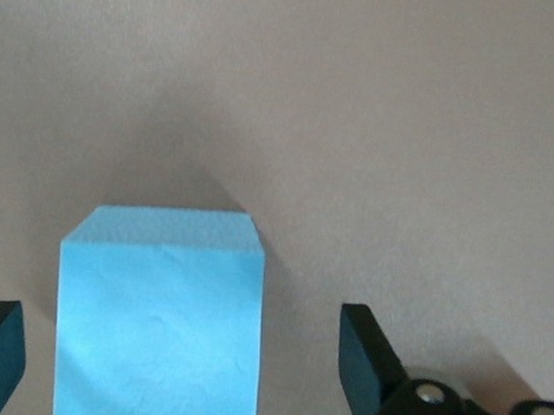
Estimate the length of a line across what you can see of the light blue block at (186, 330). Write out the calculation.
True size ≈ 5.8 cm
Edge pixels: (57, 325), (259, 334)
Size in pixels = √((259 − 57)² + (334 − 325)²) = 202 px
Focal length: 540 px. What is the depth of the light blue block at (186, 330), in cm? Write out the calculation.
Distance from the camera = focal length × true size / size in pixels = 540 × 5.8 / 202 = 15.5 cm
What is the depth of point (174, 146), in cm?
21.2
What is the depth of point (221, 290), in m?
0.155
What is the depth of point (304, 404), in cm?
21.8
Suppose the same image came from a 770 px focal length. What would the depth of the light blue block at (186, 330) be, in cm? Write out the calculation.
Distance from the camera = focal length × true size / size in pixels = 770 × 5.8 / 202 = 22.1 cm
